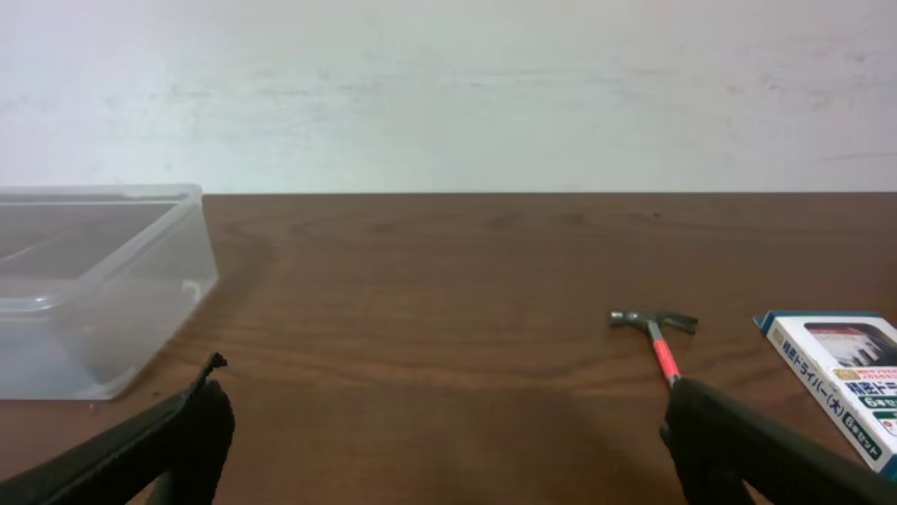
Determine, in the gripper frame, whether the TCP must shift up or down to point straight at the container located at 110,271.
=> down
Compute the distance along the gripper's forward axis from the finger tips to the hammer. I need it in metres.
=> 0.241 m
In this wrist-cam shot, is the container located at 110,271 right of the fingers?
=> no
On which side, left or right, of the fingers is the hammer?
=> right
